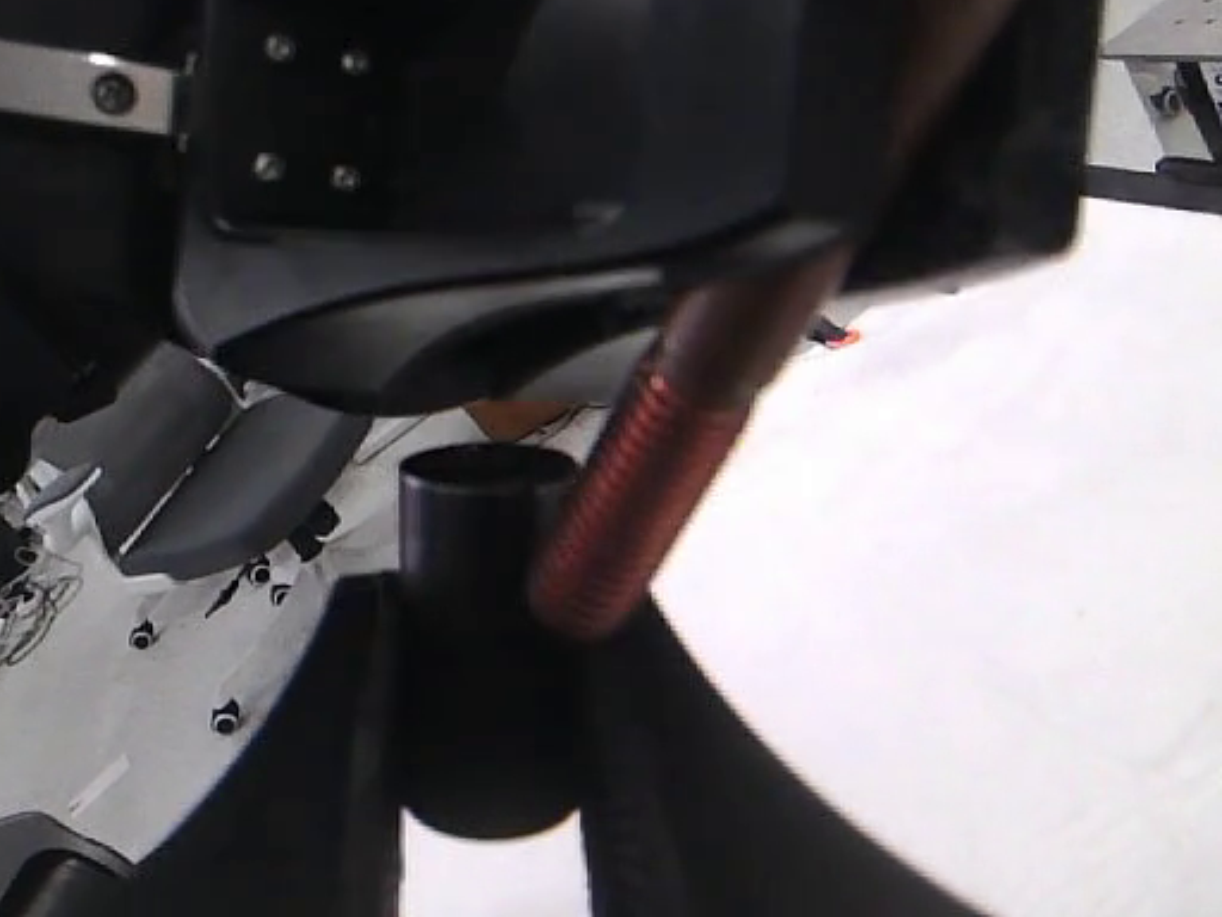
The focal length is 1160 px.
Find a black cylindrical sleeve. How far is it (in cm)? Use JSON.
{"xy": [480, 519], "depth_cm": 10.1}
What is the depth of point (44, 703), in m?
2.98
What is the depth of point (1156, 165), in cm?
78.6
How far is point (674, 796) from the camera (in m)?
0.08
